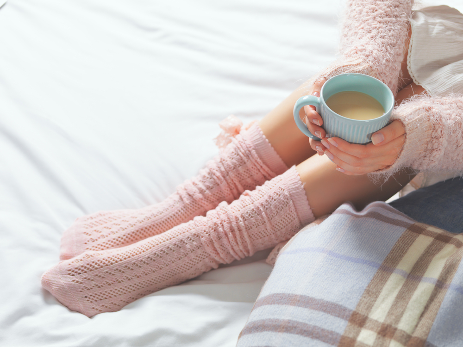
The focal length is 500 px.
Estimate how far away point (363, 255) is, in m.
0.625
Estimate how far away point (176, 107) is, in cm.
92.8
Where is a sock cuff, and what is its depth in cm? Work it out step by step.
Location: (298, 195)
Endpoints: (288, 169), (308, 223)
Span in the image = √((308 - 288)² + (223 - 169)²) = 58 px
Physical span ≈ 8.4 cm
Distance from the camera = focal length · physical span / span in the image = 500 · 8.4 / 58 = 72.4 cm
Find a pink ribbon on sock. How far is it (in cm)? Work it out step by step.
Location: (228, 131)
Endpoints: (217, 146), (236, 117)
Span in the image = √((236 - 217)² + (146 - 117)²) = 35 px
Physical span ≈ 5.9 cm
Distance from the camera = focal length · physical span / span in the image = 500 · 5.9 / 35 = 84.3 cm
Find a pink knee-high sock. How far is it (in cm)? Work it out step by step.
Location: (182, 250)
Endpoints: (56, 298), (306, 200)
Span in the image = √((306 - 56)² + (298 - 200)²) = 269 px
Physical span ≈ 39.3 cm
Distance from the camera = focal length · physical span / span in the image = 500 · 39.3 / 269 = 73.0 cm
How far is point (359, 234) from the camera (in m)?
0.645
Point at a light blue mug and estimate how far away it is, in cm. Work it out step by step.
Location: (341, 121)
Endpoints: (294, 118), (393, 99)
Span in the image = √((393 - 294)² + (118 - 99)²) = 101 px
Physical span ≈ 11.8 cm
Distance from the camera = focal length · physical span / span in the image = 500 · 11.8 / 101 = 58.4 cm
